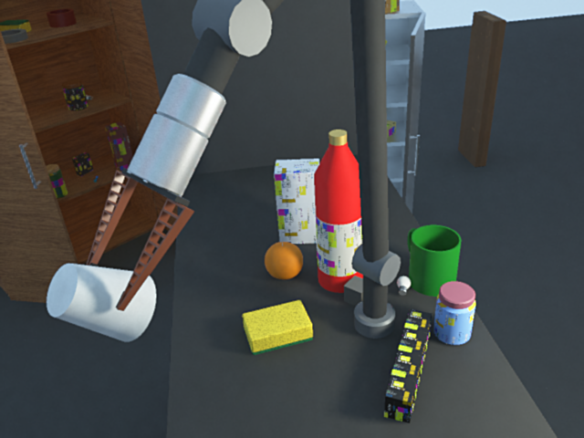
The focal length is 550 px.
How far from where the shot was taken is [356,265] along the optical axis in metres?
0.894

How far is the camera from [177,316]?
102.5 centimetres

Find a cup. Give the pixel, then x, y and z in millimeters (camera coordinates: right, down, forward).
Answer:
(99, 300), at (-178, 76, 508)

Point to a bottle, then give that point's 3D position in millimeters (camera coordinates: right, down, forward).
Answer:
[337,213], at (79, -9, 958)

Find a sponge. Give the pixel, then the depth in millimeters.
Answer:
(277, 327), 932 millimeters

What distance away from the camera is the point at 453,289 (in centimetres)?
89.7

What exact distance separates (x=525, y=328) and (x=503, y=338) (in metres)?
0.096

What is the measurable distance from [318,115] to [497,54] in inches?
60.52

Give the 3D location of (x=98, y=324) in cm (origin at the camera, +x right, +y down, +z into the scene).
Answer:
(-18.3, 9.9, 51.8)

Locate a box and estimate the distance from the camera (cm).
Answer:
(408, 367), 82.6 cm

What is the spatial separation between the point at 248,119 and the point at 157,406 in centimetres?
94.6

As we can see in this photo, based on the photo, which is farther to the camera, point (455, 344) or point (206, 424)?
point (455, 344)

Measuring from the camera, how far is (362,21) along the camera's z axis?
0.657m

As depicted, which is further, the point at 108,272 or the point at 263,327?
the point at 263,327

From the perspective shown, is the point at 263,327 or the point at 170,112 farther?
the point at 263,327

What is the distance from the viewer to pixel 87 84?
2.390 meters

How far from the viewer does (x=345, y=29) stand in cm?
136.6

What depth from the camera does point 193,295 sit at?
1073 millimetres

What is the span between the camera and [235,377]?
0.891 meters

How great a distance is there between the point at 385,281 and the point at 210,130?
1.491 feet

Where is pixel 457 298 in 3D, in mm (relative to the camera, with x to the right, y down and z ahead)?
(265, 128, 878)
